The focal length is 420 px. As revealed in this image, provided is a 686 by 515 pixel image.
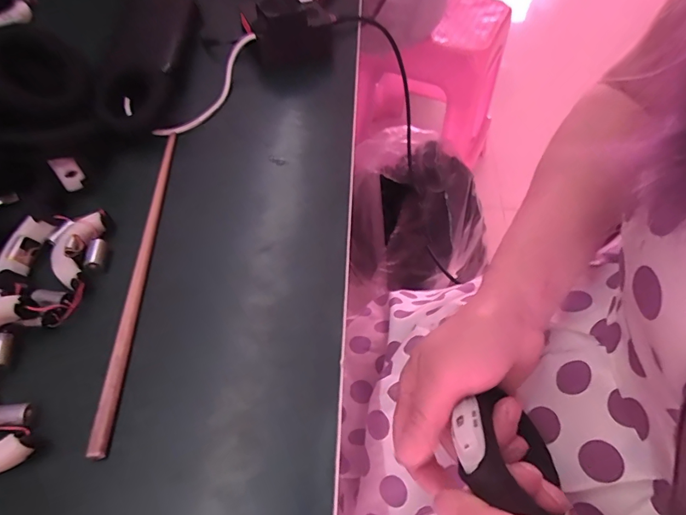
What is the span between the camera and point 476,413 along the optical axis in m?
0.211

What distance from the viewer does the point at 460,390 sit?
0.710ft

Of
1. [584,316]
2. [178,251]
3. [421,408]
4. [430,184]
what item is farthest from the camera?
[430,184]

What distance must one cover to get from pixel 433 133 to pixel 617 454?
0.945 metres

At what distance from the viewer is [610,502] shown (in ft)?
0.738

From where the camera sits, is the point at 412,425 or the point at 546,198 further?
the point at 546,198

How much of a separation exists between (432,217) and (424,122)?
276 millimetres

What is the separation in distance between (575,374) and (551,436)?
0.040m

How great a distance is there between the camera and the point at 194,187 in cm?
44.5

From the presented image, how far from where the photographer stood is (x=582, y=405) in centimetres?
24.6

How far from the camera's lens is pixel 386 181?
3.439 feet

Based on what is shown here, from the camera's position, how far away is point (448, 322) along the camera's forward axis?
236 mm

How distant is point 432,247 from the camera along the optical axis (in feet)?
3.193

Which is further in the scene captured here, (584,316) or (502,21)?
(502,21)

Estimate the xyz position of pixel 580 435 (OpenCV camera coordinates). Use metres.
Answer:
(0.136, 0.102, 0.240)

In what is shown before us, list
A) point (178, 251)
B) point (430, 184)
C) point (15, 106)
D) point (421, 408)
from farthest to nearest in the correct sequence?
1. point (430, 184)
2. point (178, 251)
3. point (15, 106)
4. point (421, 408)

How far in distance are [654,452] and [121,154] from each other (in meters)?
0.399

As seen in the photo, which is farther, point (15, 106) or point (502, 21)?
point (502, 21)

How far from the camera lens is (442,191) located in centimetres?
99.4

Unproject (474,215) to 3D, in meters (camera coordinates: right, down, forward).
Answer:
(0.315, -0.101, 1.000)

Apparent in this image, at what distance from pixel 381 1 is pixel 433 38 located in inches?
7.26

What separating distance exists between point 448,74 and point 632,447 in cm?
103.7

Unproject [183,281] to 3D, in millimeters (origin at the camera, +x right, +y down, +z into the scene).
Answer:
(-179, 27, 470)
